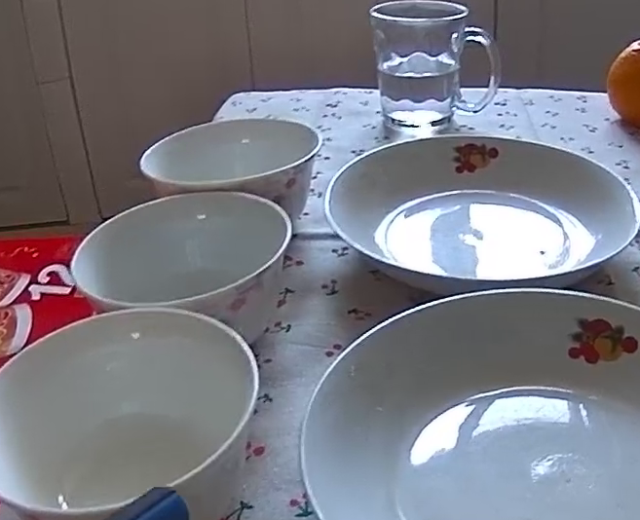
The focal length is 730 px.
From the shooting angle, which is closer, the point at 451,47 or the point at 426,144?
the point at 426,144

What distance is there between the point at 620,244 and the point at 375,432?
183 mm

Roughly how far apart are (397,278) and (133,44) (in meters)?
1.138

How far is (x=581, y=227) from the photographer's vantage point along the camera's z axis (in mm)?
418

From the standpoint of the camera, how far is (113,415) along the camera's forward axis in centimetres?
28.7

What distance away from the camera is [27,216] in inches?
61.07

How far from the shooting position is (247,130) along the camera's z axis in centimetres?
48.2

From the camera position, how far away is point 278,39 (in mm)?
1320

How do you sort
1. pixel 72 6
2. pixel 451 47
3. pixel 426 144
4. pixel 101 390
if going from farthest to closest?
1. pixel 72 6
2. pixel 451 47
3. pixel 426 144
4. pixel 101 390

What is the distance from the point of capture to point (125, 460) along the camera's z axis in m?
0.285

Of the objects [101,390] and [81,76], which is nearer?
[101,390]

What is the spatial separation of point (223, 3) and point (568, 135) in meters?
0.898

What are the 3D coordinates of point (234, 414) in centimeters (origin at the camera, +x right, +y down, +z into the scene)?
(-3.2, 5.6, 26.3)

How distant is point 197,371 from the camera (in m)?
0.283

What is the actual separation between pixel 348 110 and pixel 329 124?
3.8 cm

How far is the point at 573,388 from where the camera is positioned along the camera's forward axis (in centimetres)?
29.9

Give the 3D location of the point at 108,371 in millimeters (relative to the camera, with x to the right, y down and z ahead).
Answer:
(-88, 44, 289)

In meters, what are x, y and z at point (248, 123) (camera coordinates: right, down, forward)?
(-0.049, -0.092, 0.482)

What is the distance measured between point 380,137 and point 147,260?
0.874ft

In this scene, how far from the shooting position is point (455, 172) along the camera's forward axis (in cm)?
47.9

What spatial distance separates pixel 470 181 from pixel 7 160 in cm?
128.8

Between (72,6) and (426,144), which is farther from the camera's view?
(72,6)

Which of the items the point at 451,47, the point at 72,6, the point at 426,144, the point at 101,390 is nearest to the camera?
the point at 101,390
